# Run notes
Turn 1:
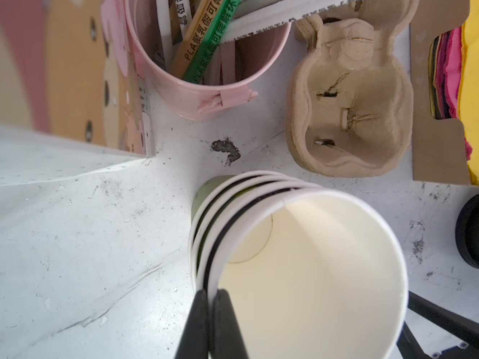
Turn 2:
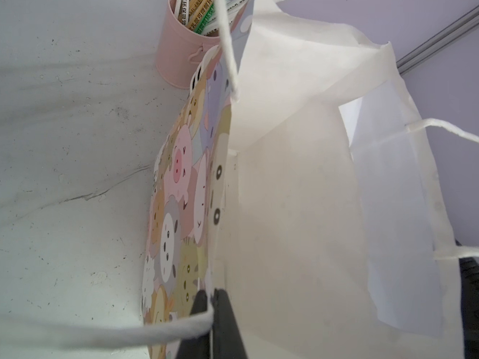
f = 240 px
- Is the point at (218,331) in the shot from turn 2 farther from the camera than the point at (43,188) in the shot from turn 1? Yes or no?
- no
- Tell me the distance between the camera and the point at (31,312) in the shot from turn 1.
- about 22.1 cm
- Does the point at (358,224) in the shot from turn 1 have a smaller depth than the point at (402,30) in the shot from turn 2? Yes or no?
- yes
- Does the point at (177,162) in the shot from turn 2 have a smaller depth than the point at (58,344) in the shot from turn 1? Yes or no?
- yes
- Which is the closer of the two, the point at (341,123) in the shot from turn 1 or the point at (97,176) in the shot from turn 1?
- the point at (97,176) in the shot from turn 1
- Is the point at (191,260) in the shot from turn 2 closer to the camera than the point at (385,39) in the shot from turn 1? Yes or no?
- yes
